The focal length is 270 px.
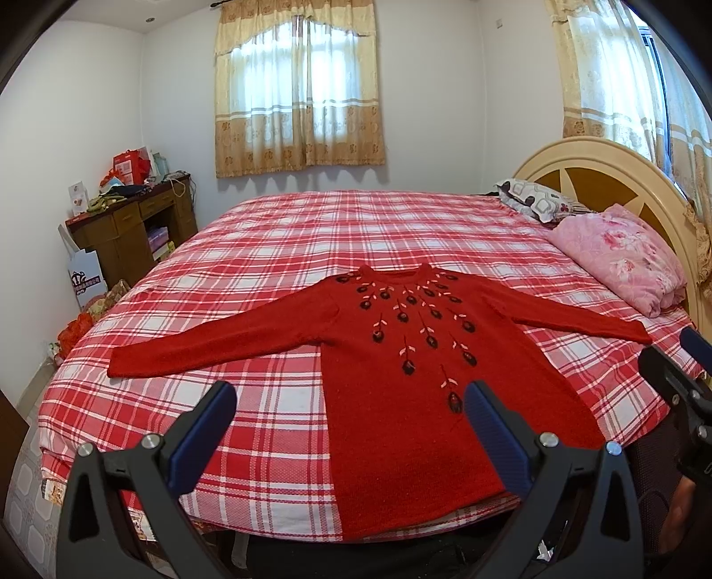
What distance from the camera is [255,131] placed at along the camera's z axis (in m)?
1.86

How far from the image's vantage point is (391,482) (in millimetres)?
245

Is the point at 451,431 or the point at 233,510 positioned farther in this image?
the point at 451,431

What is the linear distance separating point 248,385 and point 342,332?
167mm

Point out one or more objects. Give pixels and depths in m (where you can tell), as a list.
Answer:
- red knitted sweater [401, 401]: 0.326 m
- pink floral quilt [623, 263]
- red-and-white checked bed [356, 232]: 0.858 m
- wooden desk [134, 223]: 1.392 m
- patterned pillow [534, 203]: 1.039 m
- round headboard [596, 165]

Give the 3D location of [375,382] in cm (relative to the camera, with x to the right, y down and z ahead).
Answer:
(3.7, 10.4, 35.2)

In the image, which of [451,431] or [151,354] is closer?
[451,431]

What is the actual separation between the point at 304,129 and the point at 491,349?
2.18 meters

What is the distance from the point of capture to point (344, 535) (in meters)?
0.21

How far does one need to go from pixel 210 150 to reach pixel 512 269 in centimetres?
249.3

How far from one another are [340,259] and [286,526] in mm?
578

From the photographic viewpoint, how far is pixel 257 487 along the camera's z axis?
0.24 meters

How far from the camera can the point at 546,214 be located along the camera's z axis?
0.96m

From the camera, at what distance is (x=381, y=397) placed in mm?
333

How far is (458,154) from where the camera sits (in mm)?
2016

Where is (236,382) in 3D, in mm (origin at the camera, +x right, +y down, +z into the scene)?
(-159, 113, 360)

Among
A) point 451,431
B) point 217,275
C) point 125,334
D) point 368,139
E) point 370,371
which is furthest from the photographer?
point 368,139

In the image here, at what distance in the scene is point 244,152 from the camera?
6.402ft
